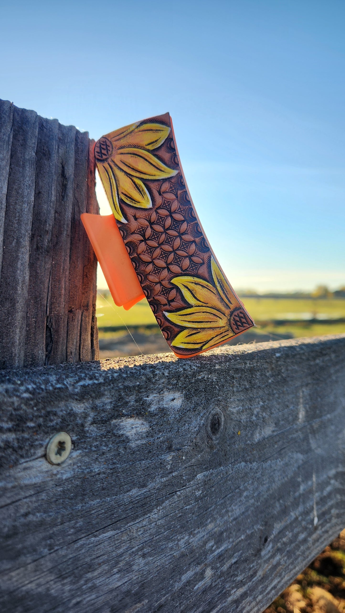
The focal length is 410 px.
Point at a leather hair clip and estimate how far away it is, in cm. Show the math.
Position in the image: (160, 241)
Opposite edges: (116, 131), (204, 350)
Size in the image = √((204 − 116)² + (350 − 131)²) = 236 px
Actual size ≈ 9.5 cm
Depth = focal length × actual size ÷ size in the image = 410 × 9.5 ÷ 236 = 16.5 cm
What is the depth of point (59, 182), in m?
0.16
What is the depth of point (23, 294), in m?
0.15
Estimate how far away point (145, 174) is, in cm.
16.5
